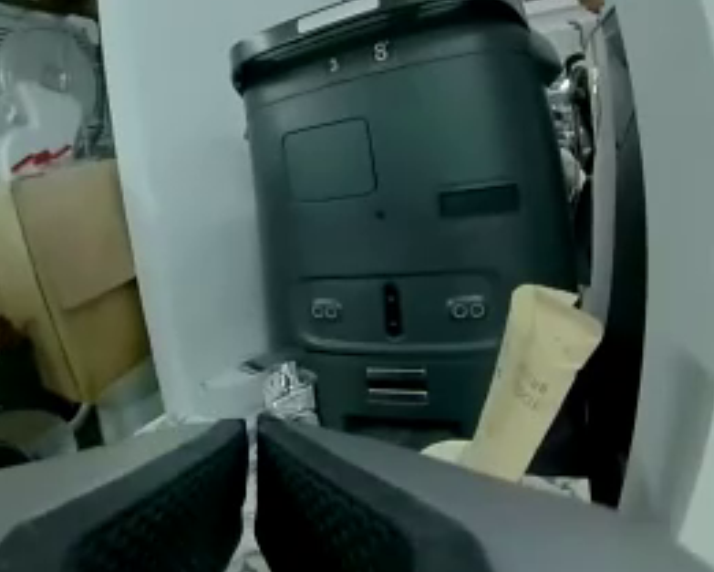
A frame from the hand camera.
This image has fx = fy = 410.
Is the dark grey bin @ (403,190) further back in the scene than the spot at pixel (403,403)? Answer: no
